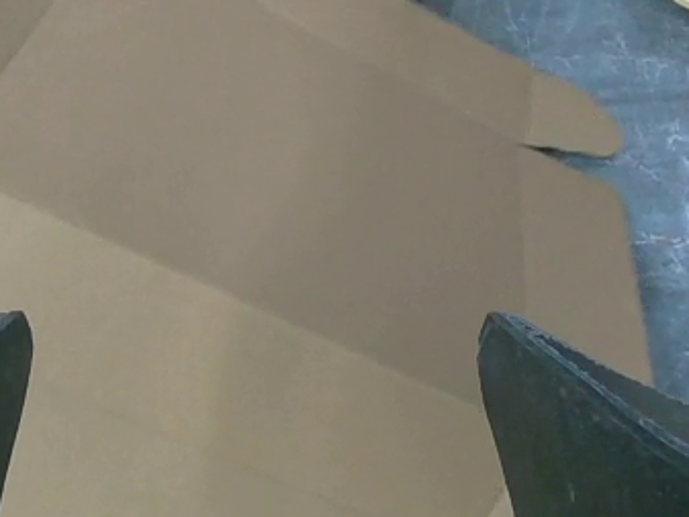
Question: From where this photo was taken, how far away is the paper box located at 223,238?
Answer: 313 mm

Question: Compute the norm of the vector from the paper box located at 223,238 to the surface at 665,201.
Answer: 256 mm

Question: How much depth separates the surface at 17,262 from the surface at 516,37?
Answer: 228 mm

